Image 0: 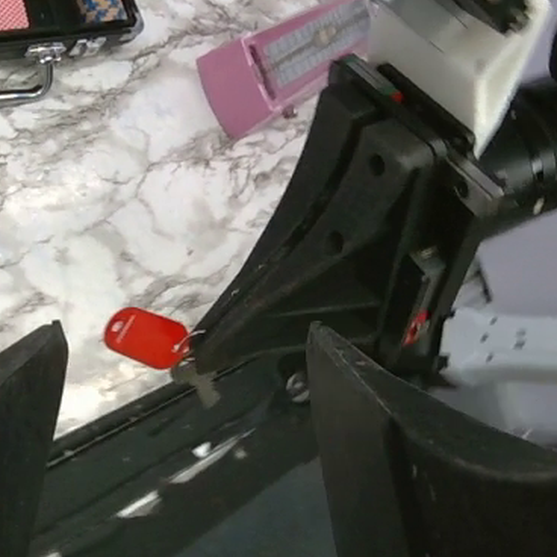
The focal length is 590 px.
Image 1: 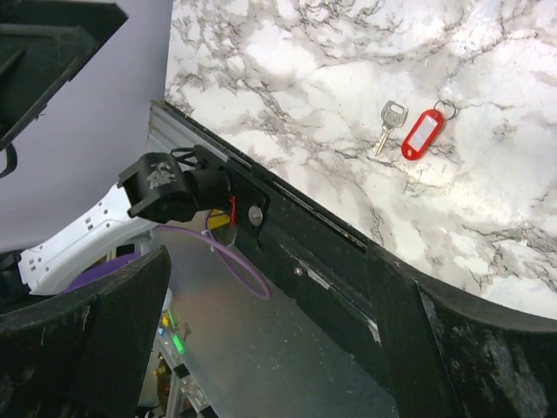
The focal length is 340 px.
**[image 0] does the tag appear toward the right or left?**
left

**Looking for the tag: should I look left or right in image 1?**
right

